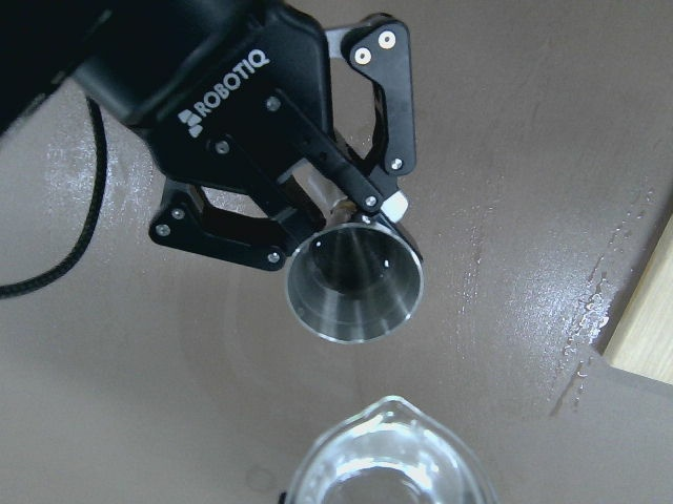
> Less than 9 cm from the camera: is that where the spot at pixel (228, 156) is? Yes or no?
No
> Measure how far the spot at pixel (525, 67) and the spot at pixel (431, 119) are from each other. Reply in plain English.
~7.6 cm
> Given the spot at pixel (629, 34) and the spot at pixel (194, 445), return the one closer to the camera. Reply in plain English.
The spot at pixel (629, 34).
> What's the range from the camera to the spot at pixel (134, 297)? Reply in plain English.
I'd say 44.4 cm.
> Please report the distance between the lens and the spot at pixel (525, 67). Reply in plain English.
The depth is 35.9 cm.
> Camera-to-spot at pixel (378, 362) range? Reply in plain English.
43.8 cm from the camera.
> Distance, the spot at pixel (629, 34) to the spot at pixel (134, 297)? Reply in plain English.
Somewhere around 45.2 cm.
